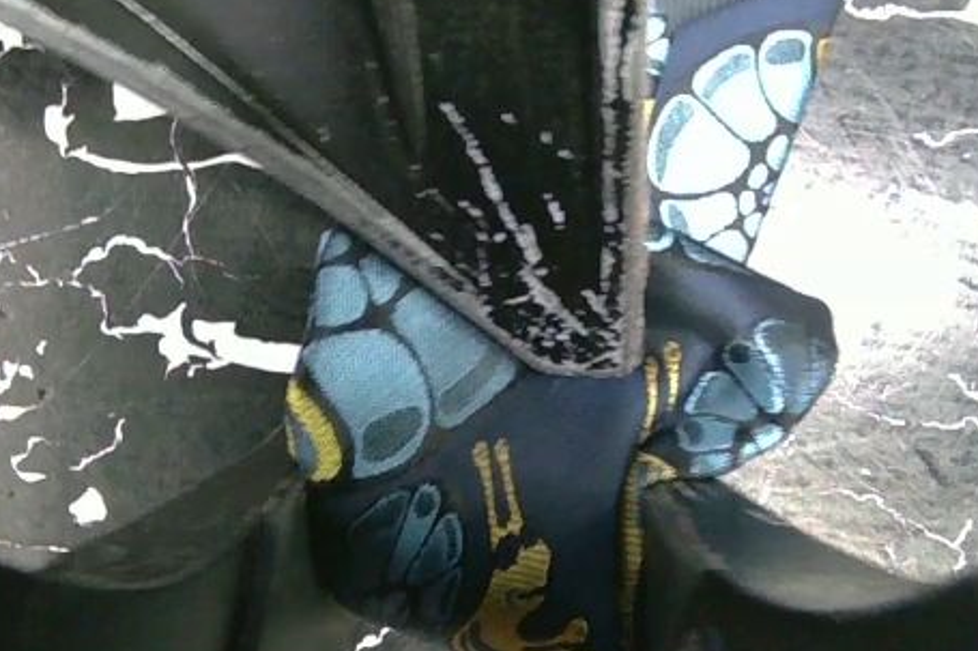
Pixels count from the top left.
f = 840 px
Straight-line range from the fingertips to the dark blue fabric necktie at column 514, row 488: 45 mm.
